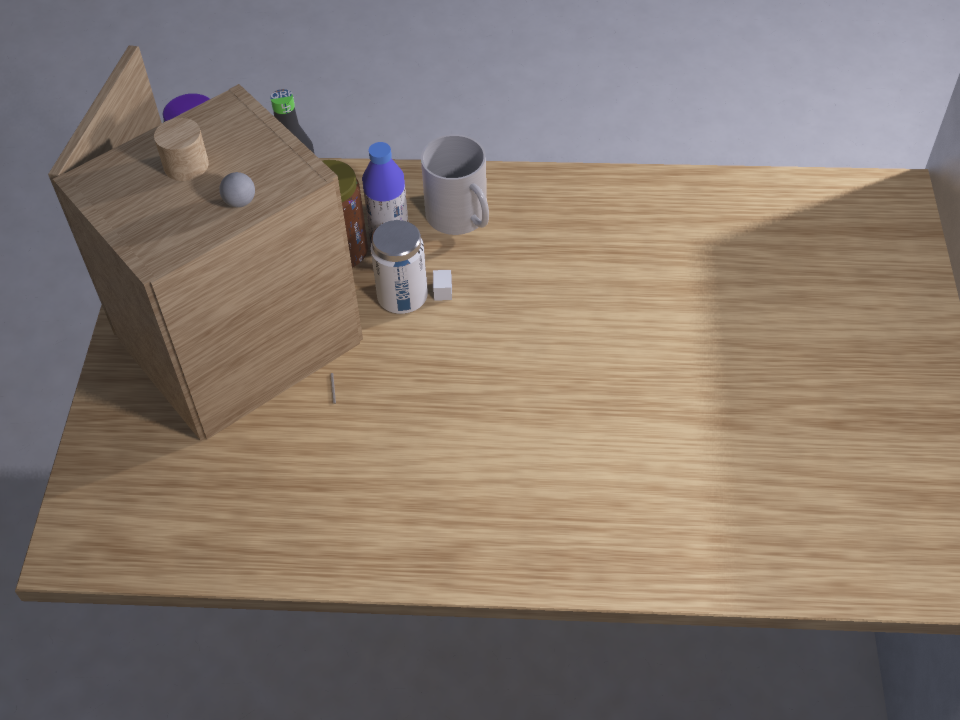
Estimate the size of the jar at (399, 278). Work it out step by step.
Physical span ≈ 13.1 cm
Edges: (394, 220), (403, 312)
Span in the image = √((403 - 394)² + (312 - 220)²) = 92 px
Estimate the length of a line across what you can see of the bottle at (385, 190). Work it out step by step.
Physical span ≈ 5.5 cm
Edges: (364, 193), (404, 188)
Span in the image = √((404 - 364)² + (193 - 188)²) = 40 px
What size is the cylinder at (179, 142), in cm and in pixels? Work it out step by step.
Physical span ≈ 7.2 cm
Edges: (173, 119), (189, 179)
Span in the image = √((189 - 173)² + (179 - 119)²) = 62 px
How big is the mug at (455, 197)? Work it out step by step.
Physical span ≈ 14.1 cm
Edges: (452, 135), (457, 234)
Span in the image = √((457 - 452)² + (234 - 135)²) = 99 px
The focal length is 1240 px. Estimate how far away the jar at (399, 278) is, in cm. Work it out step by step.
Distance from the camera = focal length · physical span / span in the image = 1240 · 13.1 / 92 = 176.6 cm
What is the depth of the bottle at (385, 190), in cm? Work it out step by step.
Distance from the camera = focal length · physical span / span in the image = 1240 · 5.5 / 40 = 170.5 cm
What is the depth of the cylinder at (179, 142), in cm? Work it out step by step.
Distance from the camera = focal length · physical span / span in the image = 1240 · 7.2 / 62 = 144.0 cm
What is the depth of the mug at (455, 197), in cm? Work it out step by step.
Distance from the camera = focal length · physical span / span in the image = 1240 · 14.1 / 99 = 176.6 cm
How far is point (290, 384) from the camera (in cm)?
164.6
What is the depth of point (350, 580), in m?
1.48
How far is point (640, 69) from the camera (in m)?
2.98
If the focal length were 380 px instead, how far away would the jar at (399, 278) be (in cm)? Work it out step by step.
Distance from the camera = focal length · physical span / span in the image = 380 · 13.1 / 92 = 54.1 cm
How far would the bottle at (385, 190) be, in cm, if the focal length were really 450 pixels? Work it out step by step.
Distance from the camera = focal length · physical span / span in the image = 450 · 5.5 / 40 = 61.9 cm
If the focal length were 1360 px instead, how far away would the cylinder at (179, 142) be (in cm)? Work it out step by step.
Distance from the camera = focal length · physical span / span in the image = 1360 · 7.2 / 62 = 157.9 cm
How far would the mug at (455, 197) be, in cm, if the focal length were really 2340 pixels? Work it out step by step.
Distance from the camera = focal length · physical span / span in the image = 2340 · 14.1 / 99 = 333.3 cm
